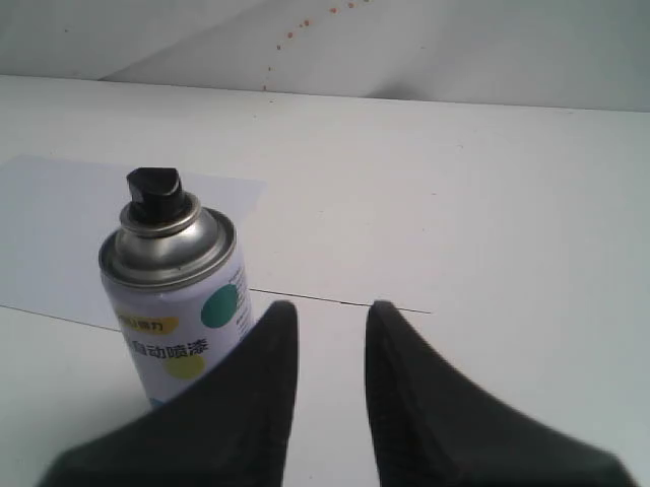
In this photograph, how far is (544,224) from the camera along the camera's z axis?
44.2cm

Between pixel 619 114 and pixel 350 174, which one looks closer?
pixel 350 174

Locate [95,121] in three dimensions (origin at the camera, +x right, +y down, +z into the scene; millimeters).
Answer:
(-299, -135, 662)

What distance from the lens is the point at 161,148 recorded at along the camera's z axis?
1.941 feet

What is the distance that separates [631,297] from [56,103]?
73.2 cm

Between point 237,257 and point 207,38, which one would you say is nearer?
point 237,257

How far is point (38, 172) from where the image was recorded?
552 mm

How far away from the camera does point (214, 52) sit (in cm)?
70.9

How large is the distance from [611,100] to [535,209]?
26.0 cm

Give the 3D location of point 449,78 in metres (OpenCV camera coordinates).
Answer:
(0.162, -0.189, 0.653)

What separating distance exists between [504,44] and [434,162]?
194 mm

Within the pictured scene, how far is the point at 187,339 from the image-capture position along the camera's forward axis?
0.217 meters

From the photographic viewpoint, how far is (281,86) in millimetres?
717

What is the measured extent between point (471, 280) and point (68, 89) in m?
0.670

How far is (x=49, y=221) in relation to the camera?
0.473 metres

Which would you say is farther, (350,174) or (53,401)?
(350,174)

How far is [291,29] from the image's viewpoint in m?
0.661

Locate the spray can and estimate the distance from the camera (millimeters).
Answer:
(178, 293), 203 millimeters
